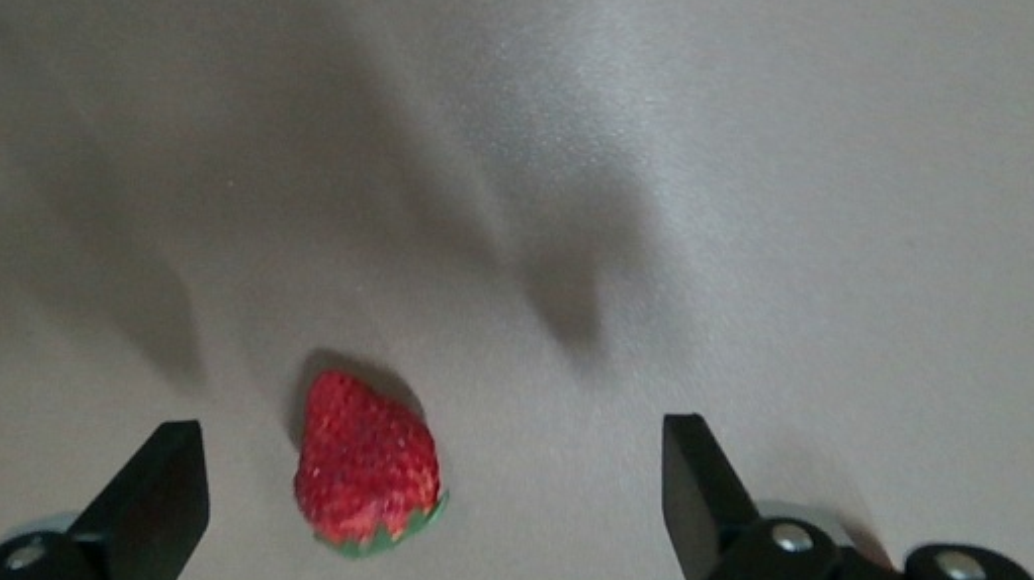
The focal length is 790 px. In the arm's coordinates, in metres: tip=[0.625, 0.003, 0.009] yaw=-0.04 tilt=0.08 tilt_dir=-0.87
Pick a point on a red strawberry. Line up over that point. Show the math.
Red strawberry: at (369, 490)
Going straight down, the gripper lands at: (437, 473)
Error right in the image ~ -0.014 m
Error up in the image ~ 0.000 m
Image right, in the arm's axes = (cos(yaw), sin(yaw)) = (cos(-0.04), sin(-0.04)) = (0.999, -0.040)
Image up, in the arm's axes = (-sin(yaw), cos(yaw)) = (0.040, 0.999)
Move = error right * image right + error up * image up = -0.014 * (0.999, -0.040) + 0.000 * (0.040, 0.999) = (-0.014, 0.001) m
New position = tip + move = (0.625, 0.003) + (-0.014, 0.001) = (0.611, 0.004) m
Distance to move = sqrt((-0.014)**2 + 0.001**2) = 0.014 m
Lined up before moving (within 0.02 m)? 0.014 < 0.02, so yes
